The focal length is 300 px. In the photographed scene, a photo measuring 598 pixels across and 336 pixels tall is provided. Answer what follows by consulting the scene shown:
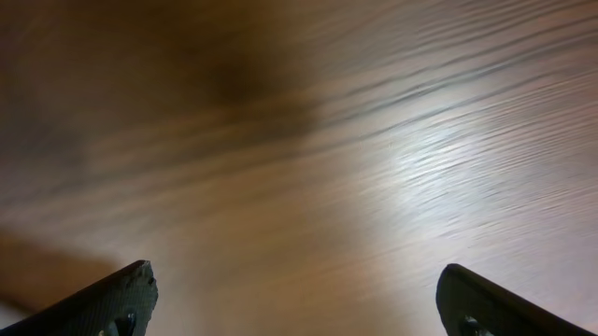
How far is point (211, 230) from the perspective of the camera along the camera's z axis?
0.140 m

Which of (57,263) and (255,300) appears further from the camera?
(255,300)

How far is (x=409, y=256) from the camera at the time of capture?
0.169 meters

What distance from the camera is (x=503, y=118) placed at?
0.440 feet

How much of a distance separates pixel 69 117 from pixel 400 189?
5.48 inches

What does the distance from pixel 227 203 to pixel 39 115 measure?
74 mm

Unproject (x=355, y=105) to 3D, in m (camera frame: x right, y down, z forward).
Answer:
(0.024, -0.025, 0.121)

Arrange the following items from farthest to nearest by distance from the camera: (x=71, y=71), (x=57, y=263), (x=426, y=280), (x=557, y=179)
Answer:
(x=426, y=280), (x=557, y=179), (x=57, y=263), (x=71, y=71)

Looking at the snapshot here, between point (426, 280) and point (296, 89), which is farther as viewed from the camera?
point (426, 280)

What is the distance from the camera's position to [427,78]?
0.394 ft

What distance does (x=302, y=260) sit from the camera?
15.8cm

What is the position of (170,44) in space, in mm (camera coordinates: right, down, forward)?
(-42, -41, 101)

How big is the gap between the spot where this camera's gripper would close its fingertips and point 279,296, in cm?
8.3

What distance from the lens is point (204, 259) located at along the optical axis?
0.485 ft

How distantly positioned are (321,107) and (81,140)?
9.1 centimetres

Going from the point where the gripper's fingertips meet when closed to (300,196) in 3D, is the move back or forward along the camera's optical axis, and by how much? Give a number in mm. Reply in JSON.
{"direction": "forward", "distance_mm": 43}

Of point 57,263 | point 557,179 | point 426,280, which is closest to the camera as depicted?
point 57,263

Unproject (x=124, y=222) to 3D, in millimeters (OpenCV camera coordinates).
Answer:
(-75, 24, 131)

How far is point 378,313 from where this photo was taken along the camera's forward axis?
19.0cm

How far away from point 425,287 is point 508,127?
0.105 m

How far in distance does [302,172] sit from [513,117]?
0.098 metres

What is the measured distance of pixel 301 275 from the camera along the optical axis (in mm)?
163

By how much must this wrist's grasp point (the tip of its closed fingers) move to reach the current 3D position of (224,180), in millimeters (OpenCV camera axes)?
(-30, -29, 34)

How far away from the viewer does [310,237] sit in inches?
5.95

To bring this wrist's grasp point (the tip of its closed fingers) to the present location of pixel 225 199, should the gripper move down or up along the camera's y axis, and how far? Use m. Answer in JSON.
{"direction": "up", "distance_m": 0.021}

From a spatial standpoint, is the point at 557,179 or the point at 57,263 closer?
the point at 57,263

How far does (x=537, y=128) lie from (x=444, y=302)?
0.333 feet
